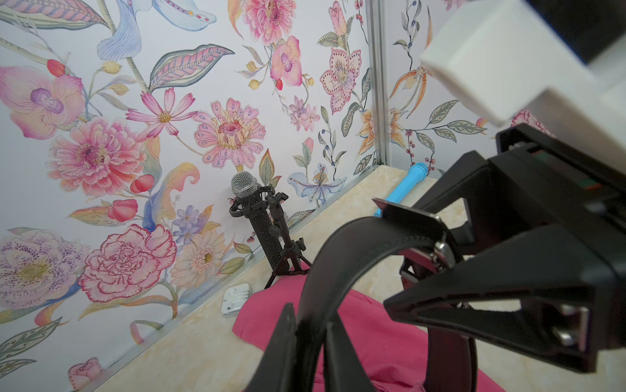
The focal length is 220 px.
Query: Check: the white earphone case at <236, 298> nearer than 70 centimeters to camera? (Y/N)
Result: Y
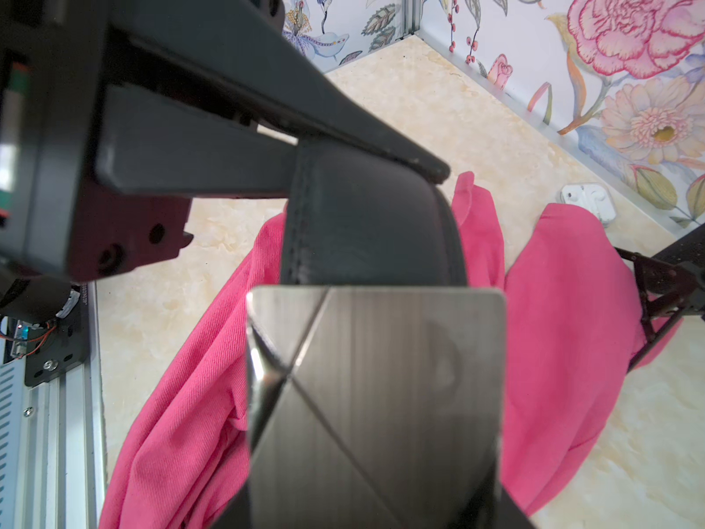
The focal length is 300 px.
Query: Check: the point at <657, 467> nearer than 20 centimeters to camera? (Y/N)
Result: N
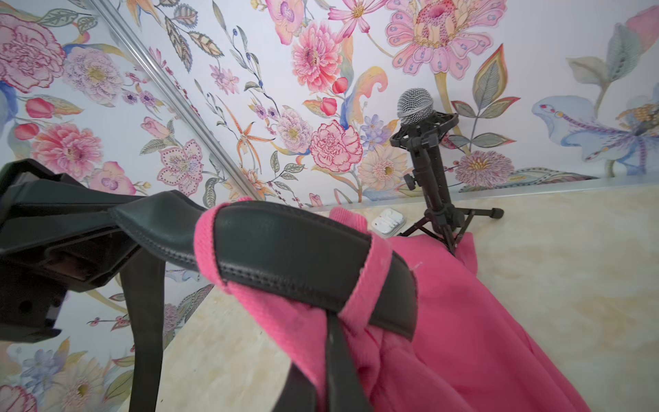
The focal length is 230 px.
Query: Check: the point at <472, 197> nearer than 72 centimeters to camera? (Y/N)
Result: Y
